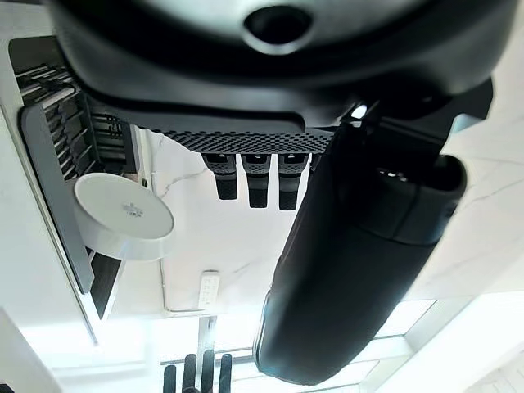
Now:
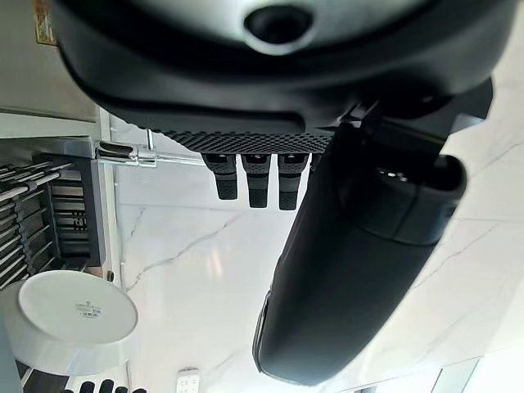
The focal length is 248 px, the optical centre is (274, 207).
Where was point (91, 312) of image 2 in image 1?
[135, 212]
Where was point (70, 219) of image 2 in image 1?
[105, 124]
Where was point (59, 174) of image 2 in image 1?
hidden
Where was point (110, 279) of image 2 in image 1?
[144, 186]
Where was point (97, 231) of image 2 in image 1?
[132, 141]
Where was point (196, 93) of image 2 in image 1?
on the gripper
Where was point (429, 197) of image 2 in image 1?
on the gripper
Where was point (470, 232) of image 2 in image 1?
[504, 179]
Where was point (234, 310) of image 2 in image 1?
[254, 228]
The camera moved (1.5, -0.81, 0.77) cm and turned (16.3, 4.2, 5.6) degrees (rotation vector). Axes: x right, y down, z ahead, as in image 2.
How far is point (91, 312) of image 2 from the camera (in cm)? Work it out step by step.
Same point in image 1: (135, 212)
Lens distortion: small
Without the rotation = (135, 212) rotated by (-16.3, -4.2, -5.6) degrees = (106, 303)
Shift in x = 106 − 91 = 15 px
Pixels from centre = 106 − 274 = -168 px
Depth = (focal length × move right − pixels from centre × move ahead) ÷ shift = (248 × 1.5 − (-168) × 0.77) ÷ 15 = (372 − (-129.36)) ÷ 15 = 501.36 ÷ 15 = 33.4 cm
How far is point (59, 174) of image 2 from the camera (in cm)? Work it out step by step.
Same point in image 1: hidden, so can't triangulate
Depth ≈ 39.3 cm
